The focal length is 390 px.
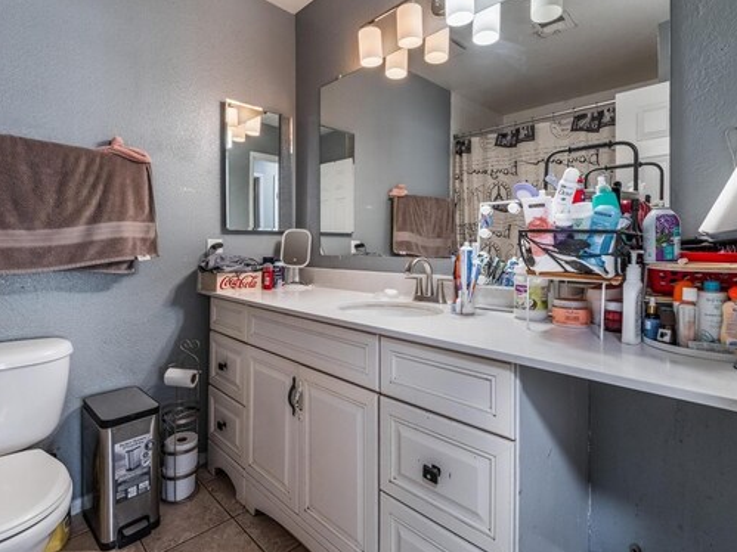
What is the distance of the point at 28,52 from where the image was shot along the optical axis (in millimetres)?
1425

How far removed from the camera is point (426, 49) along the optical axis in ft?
5.45

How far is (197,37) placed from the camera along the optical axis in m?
1.85

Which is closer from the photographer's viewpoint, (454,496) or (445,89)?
(454,496)

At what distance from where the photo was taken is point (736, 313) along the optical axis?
2.54ft

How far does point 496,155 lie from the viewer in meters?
1.41

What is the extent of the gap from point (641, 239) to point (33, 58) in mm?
2106

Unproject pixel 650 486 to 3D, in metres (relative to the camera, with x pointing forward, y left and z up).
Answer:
(1.07, -0.75, -0.56)

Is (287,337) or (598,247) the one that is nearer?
(598,247)

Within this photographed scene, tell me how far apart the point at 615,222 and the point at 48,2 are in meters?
2.10

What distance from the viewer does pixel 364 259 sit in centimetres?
195

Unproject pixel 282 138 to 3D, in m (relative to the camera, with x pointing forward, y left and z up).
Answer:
(2.20, 0.49, 0.79)

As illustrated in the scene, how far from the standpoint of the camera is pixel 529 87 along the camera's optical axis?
53.3 inches

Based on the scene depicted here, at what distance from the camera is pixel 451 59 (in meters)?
1.59

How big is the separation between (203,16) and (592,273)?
6.80 ft

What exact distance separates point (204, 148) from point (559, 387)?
1821 mm

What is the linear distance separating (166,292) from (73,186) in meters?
0.57

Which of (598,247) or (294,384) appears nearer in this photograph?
(598,247)

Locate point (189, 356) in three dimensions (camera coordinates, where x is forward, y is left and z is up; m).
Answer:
(1.91, 0.87, -0.39)

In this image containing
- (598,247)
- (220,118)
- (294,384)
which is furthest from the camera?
(220,118)

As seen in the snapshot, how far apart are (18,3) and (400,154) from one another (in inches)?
61.2

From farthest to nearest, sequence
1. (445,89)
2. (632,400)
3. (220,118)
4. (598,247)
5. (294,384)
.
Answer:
(220,118) > (445,89) > (294,384) > (632,400) > (598,247)

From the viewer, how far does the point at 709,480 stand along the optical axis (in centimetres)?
98
